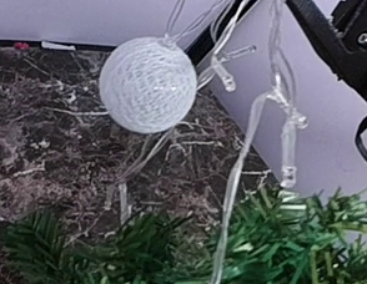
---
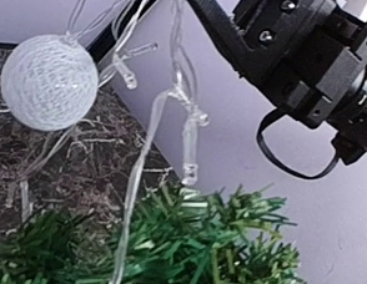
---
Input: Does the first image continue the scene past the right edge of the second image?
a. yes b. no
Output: b.
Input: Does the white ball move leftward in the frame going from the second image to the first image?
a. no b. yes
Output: a.
